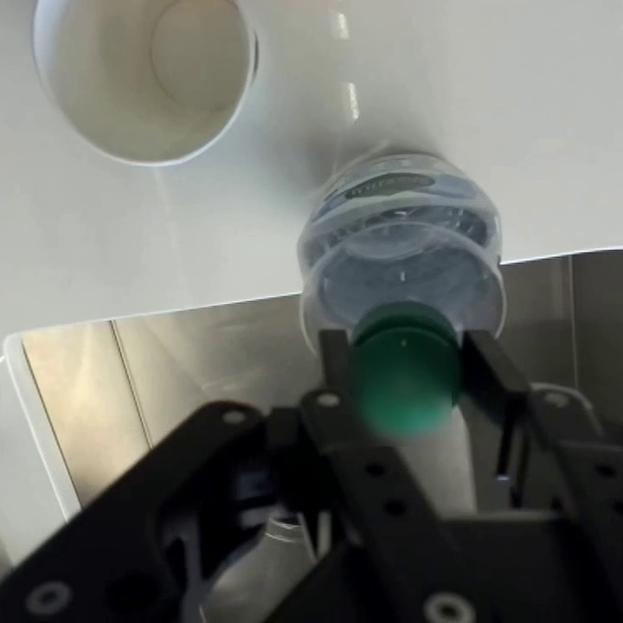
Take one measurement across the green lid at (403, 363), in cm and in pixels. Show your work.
Physical size ≈ 3.5 cm
Edge pixels: (397, 303), (412, 435)
Apparent size = √((412 - 397)² + (435 - 303)²) = 133 px
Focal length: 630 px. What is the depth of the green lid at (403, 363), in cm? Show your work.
Depth = focal length · physical size / apparent size = 630 · 3.5 / 133 = 16.6 cm
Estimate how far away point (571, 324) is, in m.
0.564
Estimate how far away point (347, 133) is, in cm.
36.0
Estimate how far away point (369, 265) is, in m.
0.200
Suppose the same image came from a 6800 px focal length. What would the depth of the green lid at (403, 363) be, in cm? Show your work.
Depth = focal length · physical size / apparent size = 6800 · 3.5 / 133 = 178.9 cm
